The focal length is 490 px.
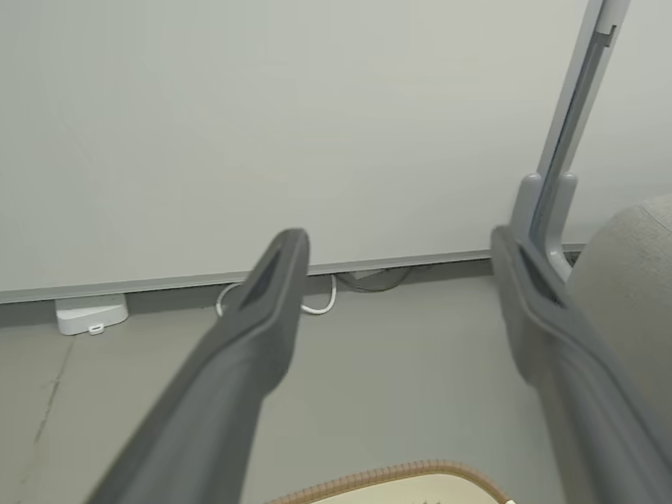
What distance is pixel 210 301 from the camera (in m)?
0.85

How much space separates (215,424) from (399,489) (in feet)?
1.42

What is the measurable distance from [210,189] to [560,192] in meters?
0.59

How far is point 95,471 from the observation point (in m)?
0.61

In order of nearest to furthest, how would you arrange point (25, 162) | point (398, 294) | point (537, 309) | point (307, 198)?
point (537, 309)
point (25, 162)
point (307, 198)
point (398, 294)

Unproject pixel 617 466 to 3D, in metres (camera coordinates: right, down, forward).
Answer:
(0.032, 0.024, 0.052)

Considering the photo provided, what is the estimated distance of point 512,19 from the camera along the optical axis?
0.63m

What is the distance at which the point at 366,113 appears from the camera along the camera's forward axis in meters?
0.68

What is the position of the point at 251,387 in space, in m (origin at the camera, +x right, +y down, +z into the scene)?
(-0.012, 0.020, 0.079)

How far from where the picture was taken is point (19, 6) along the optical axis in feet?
1.76

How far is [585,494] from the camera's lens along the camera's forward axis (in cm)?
5.5

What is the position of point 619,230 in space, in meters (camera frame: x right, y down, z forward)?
(0.348, -0.025, 0.549)

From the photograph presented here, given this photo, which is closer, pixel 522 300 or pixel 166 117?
pixel 522 300

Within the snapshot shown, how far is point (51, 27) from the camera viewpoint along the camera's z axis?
553mm

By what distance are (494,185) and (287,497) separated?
1.903 ft

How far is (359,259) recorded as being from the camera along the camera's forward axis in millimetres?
833

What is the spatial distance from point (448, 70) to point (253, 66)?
0.27m

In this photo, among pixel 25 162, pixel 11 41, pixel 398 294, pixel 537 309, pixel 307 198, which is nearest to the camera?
pixel 537 309

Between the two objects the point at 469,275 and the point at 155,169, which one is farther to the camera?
the point at 469,275

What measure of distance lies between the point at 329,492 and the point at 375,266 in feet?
1.49

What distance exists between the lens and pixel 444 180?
2.531 feet

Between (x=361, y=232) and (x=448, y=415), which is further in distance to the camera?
(x=361, y=232)

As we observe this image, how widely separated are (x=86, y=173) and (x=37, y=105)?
0.315ft
